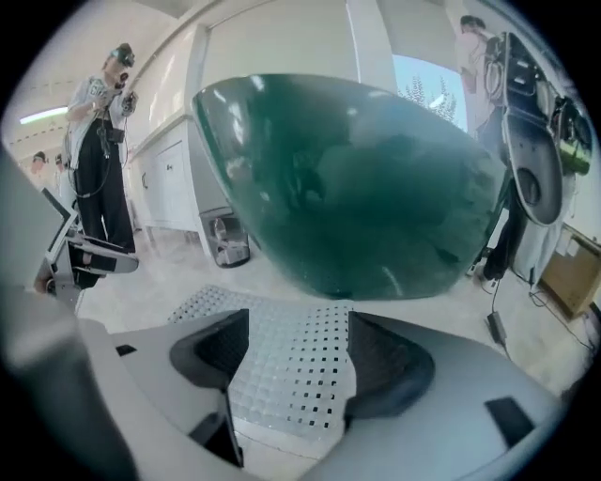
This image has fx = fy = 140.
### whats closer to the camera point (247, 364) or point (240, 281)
Point (247, 364).

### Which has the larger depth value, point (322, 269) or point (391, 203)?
Point (322, 269).

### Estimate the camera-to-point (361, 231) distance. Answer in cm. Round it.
30 centimetres.

